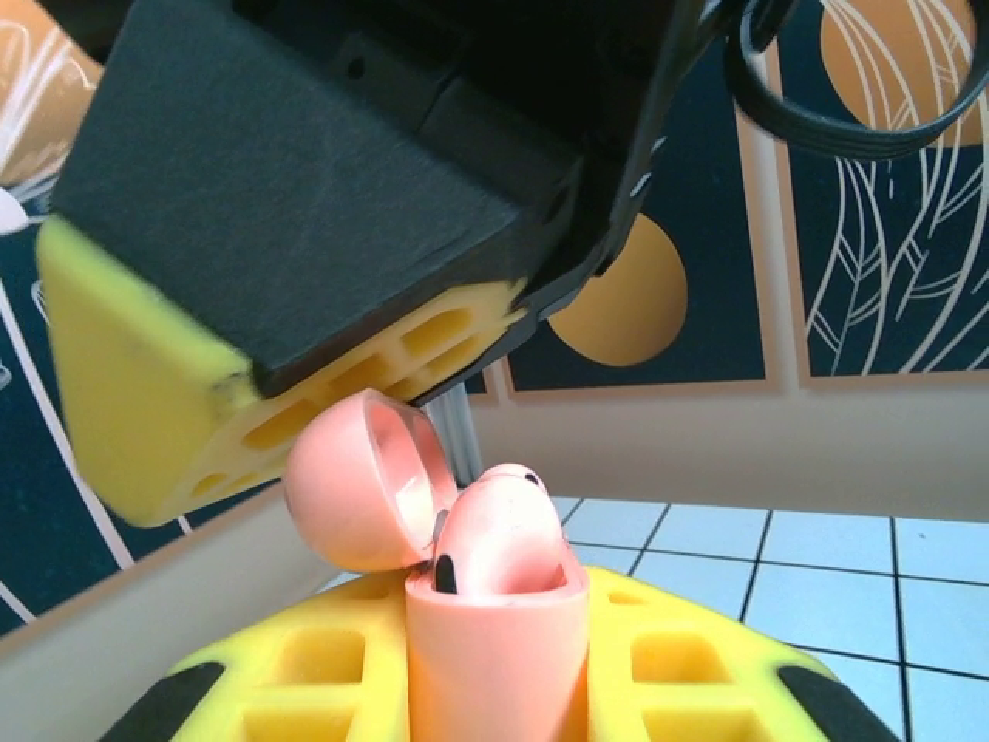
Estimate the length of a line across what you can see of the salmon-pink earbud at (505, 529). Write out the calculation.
True size ≈ 1.6 cm
Opposite edges: (441, 533), (560, 526)
Apparent size = sqrt((560 - 441)^2 + (533 - 526)^2) = 119 px
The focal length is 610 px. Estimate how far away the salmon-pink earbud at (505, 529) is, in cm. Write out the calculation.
Depth = focal length * true size / apparent size = 610 * 1.6 / 119 = 8.2 cm
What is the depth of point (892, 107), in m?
0.519
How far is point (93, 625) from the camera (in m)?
0.474
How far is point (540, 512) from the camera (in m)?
0.079
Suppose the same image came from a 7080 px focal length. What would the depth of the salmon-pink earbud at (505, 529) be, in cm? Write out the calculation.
Depth = focal length * true size / apparent size = 7080 * 1.6 / 119 = 95.2 cm
